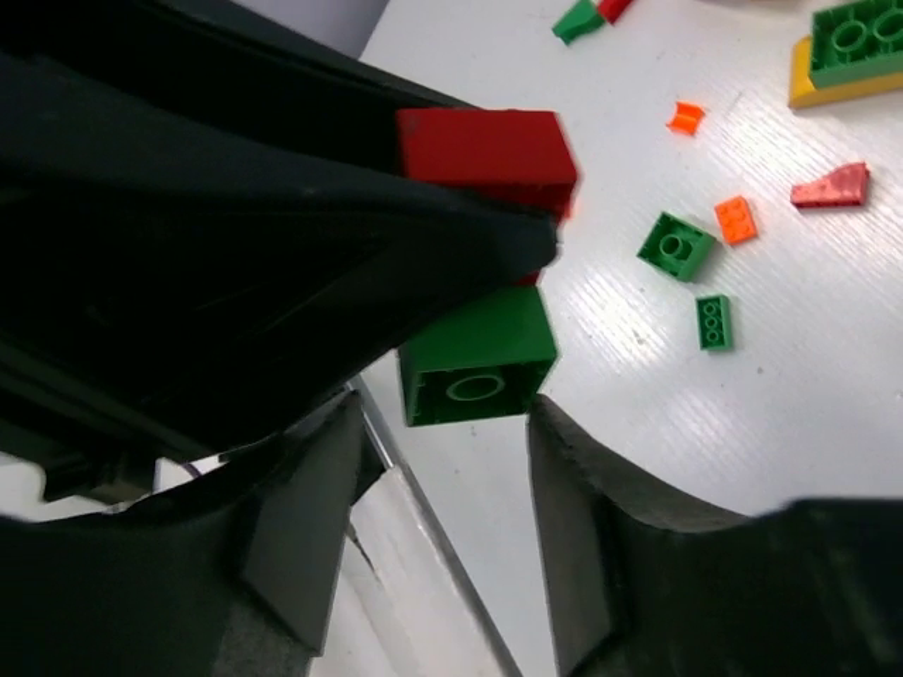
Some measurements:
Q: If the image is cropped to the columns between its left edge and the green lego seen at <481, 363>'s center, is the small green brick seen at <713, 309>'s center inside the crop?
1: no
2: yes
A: 1: no
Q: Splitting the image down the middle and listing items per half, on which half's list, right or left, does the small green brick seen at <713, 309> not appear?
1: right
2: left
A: 2: left
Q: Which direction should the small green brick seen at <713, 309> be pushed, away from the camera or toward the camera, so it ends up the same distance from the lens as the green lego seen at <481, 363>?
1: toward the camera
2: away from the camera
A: 1: toward the camera
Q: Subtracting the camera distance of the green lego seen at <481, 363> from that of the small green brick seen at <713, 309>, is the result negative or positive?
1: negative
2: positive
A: 2: positive
